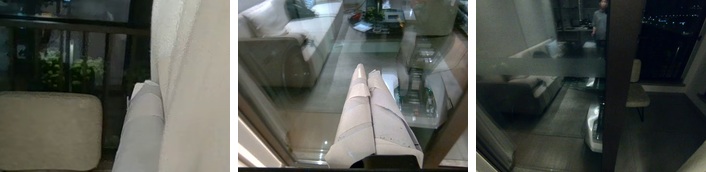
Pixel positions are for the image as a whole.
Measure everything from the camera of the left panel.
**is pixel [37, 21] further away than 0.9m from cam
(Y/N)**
Y

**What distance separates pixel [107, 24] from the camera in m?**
I'd say 1.78m.

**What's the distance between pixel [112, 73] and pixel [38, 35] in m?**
Around 0.41m.

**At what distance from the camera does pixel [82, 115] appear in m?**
That's 1.68m.

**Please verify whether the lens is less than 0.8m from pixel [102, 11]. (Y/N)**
N

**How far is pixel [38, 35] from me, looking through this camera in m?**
Pixel [38, 35] sits about 1.77m away.

